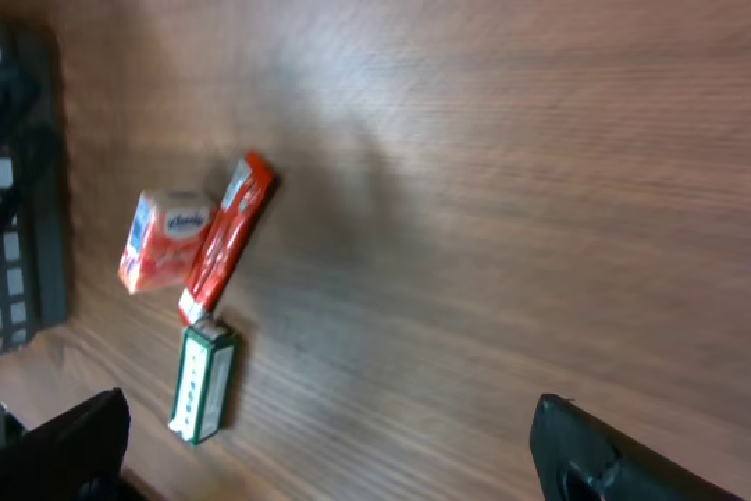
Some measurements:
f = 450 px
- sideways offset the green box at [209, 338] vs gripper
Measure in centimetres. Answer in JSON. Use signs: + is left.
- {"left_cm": 8.7}
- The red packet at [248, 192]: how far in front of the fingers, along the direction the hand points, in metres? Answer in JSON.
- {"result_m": 0.213}
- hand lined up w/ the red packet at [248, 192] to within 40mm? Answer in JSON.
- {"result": false}
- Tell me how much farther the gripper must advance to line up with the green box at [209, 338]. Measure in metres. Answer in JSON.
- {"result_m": 0.193}
